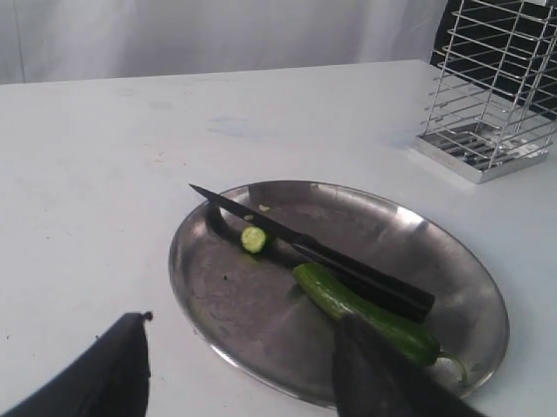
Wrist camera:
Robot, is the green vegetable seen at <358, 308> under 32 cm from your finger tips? Yes.
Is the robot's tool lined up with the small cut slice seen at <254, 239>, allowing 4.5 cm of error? No.
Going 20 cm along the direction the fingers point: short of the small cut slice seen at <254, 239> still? Yes.
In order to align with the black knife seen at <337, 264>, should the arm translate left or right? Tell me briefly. My answer: right.
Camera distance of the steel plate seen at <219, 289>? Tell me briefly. Approximately 35.2 cm.
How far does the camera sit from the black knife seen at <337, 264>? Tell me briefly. Estimated at 37.2 cm.
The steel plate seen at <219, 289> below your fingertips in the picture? No.
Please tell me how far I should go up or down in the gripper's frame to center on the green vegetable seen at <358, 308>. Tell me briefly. Go 9.8 cm down.
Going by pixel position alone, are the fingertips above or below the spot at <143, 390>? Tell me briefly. In the image, the fingertips are above the spot at <143, 390>.
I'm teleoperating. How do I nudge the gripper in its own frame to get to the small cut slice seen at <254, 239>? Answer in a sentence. Move the gripper 1.3 cm right, 8.3 cm down and 26.1 cm forward.
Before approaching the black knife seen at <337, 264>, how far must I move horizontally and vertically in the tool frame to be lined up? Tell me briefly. Move the gripper 7.5 cm right and 9.2 cm down.
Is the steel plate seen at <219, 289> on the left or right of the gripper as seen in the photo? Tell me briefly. Should be left.
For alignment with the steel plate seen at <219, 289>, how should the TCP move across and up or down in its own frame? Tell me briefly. Go 1.4 cm left and 10.0 cm down.
